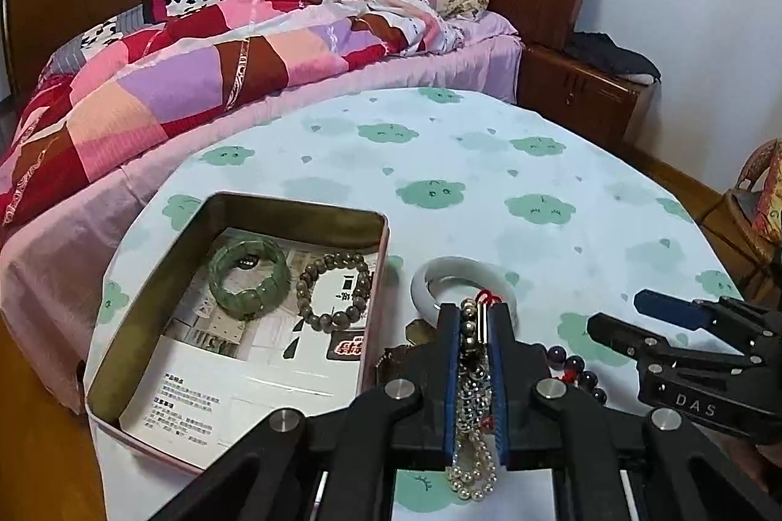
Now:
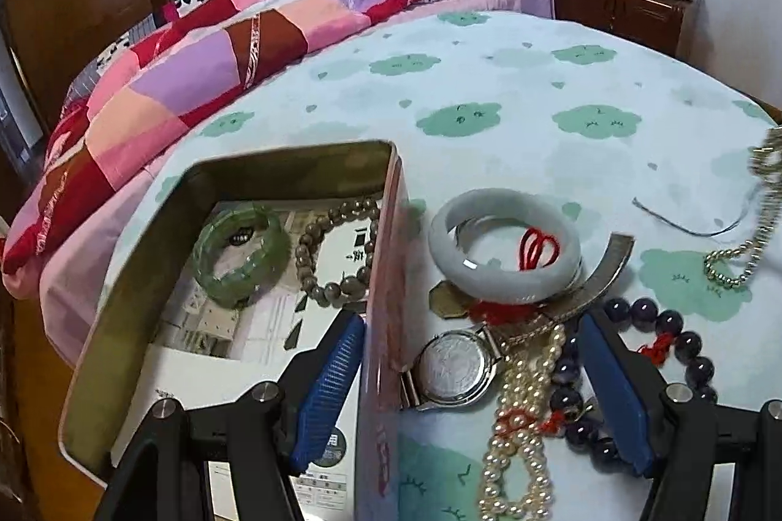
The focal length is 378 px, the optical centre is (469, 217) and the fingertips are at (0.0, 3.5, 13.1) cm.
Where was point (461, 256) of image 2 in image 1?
[433, 302]
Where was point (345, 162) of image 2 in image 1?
[339, 219]
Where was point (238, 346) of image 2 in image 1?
[243, 350]
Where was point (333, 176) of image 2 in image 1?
[328, 228]
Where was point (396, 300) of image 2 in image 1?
[382, 330]
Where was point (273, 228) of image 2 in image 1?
[280, 262]
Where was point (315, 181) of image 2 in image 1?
[313, 229]
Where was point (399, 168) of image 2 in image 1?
[387, 237]
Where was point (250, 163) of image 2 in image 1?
[263, 204]
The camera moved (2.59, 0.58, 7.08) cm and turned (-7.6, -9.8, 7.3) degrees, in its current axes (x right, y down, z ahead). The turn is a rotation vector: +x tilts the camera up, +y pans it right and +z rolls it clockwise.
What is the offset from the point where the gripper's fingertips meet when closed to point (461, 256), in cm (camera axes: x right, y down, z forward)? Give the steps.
In image 1: (433, 302)
Lens distortion: small
With the camera's turn undone = (433, 302) rotated by (7.6, 9.8, -7.3) degrees = (506, 250)
Shift in x = 506 - 461 = 45 px
Pixels from centre = 506 - 469 = 37 px
Depth = (focal length * move right - pixels from centre * move ahead) / shift = (378 * 2.59 - 37 * 7.08) / 45 = (979.02 - 261.96) / 45 = 717.06 / 45 = 15.9 cm
Right of the camera = (x - centre x) * depth / focal length = (461 - 469) * 15.9 / 378 = -0.3 cm
Down from the camera = (y - centre y) * depth / focal length = (256 - 217) * 15.9 / 378 = 1.6 cm
From the fingertips = (right, down, depth) - fingertips = (-0.3, 1.6, 15.9) - (0.0, 3.5, 13.1) = (-0.3, -1.9, 2.8) cm
Would closing now pinch that exact spot? no
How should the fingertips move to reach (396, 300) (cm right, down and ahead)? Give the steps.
In image 1: (382, 330)
Lens distortion: small
With the camera's turn undone = (382, 330) rotated by (7.6, 9.8, -7.3) degrees = (461, 281)
Shift in x = 461 - 396 = 65 px
Pixels from centre = 461 - 469 = -8 px
Depth = (focal length * move right - pixels from centre * move ahead) / shift = (378 * 2.59 - (-8) * 7.08) / 65 = (979.02 - (-56.64)) / 65 = 1035.66 / 65 = 15.9 cm
Right of the camera = (x - centre x) * depth / focal length = (396 - 469) * 15.9 / 378 = -3.1 cm
Down from the camera = (y - centre y) * depth / focal length = (300 - 217) * 15.9 / 378 = 3.5 cm
From the fingertips = (right, down, depth) - fingertips = (-3.1, 3.5, 15.9) - (0.0, 3.5, 13.1) = (-3.1, 0.0, 2.8) cm
Would closing now pinch that exact spot? no
